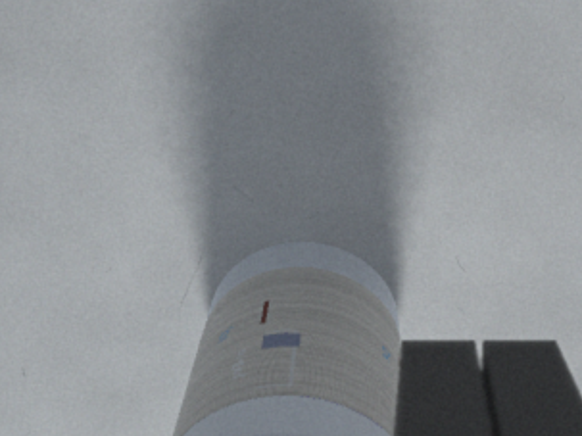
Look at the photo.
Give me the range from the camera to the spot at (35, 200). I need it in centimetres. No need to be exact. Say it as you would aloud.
Twenty-three centimetres.
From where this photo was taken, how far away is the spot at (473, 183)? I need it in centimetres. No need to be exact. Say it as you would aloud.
Twenty-two centimetres.
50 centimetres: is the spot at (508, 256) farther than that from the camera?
No.
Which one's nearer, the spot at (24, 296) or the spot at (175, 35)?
The spot at (175, 35).
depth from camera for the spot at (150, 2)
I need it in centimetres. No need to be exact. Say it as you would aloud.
Twenty-one centimetres.
